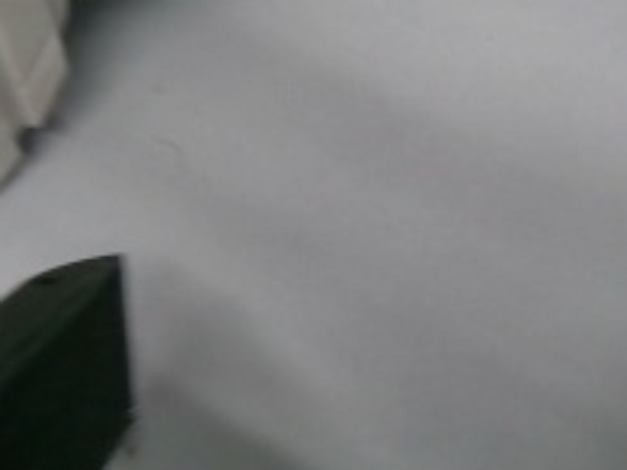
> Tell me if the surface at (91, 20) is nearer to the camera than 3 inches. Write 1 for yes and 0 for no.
0
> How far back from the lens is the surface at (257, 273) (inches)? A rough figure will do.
About 4 inches
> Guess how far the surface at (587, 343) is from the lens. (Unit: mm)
About 104 millimetres
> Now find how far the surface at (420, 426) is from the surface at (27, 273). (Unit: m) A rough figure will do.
About 0.07 metres
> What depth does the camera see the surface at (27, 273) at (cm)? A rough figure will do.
About 12 centimetres
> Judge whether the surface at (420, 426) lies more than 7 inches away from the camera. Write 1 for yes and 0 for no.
0
